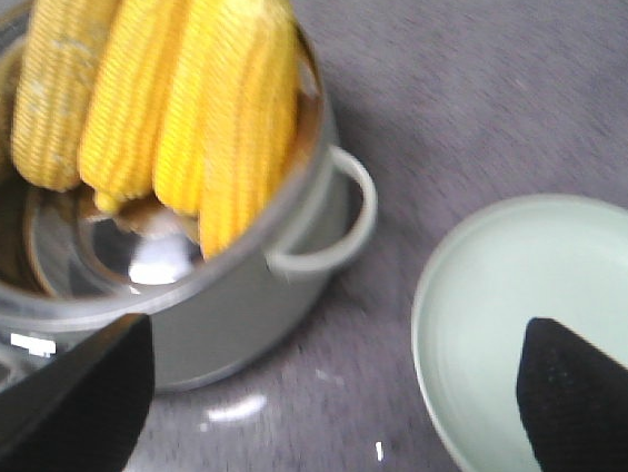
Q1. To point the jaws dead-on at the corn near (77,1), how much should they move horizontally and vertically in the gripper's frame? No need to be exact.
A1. Left: 15 centimetres; up: 7 centimetres

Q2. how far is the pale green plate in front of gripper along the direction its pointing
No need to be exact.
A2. Around 23 centimetres

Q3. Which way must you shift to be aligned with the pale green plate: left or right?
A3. Right

